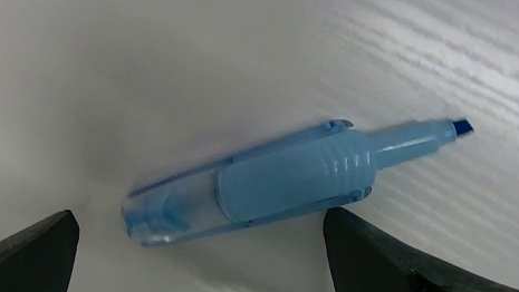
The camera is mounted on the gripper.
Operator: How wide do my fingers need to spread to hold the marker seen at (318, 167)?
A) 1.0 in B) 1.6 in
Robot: A) 1.0 in
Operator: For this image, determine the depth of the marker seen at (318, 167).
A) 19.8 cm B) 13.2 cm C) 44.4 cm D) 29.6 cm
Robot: B) 13.2 cm
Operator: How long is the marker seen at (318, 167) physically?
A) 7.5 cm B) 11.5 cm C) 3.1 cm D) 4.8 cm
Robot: B) 11.5 cm
